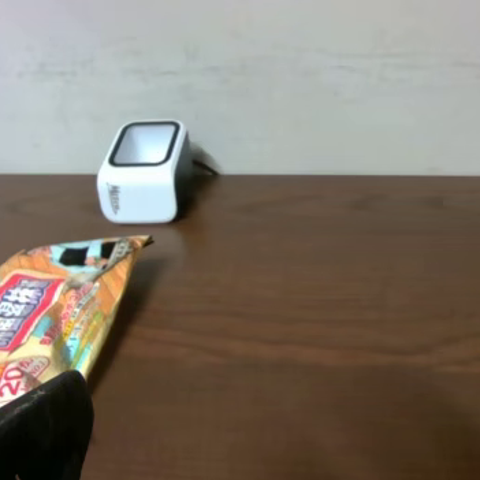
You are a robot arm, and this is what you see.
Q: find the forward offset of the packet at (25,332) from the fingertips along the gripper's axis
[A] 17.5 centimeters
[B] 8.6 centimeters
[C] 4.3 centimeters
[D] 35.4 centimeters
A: A
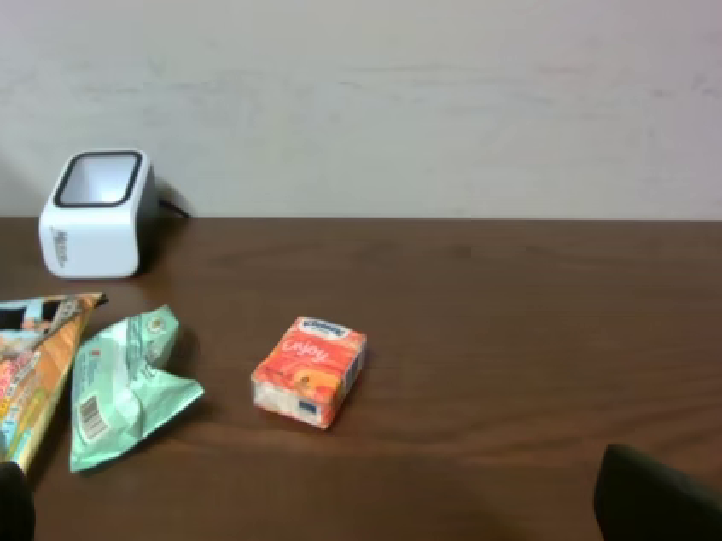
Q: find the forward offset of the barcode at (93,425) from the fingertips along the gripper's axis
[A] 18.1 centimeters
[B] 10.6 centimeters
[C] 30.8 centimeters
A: A
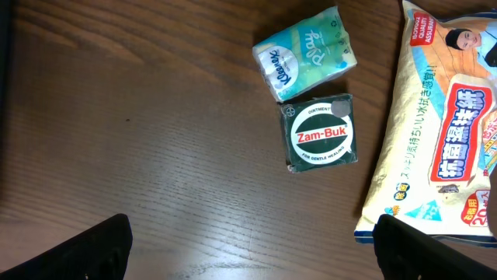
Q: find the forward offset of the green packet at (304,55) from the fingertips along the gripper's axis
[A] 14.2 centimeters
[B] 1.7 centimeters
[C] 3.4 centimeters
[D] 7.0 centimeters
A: A
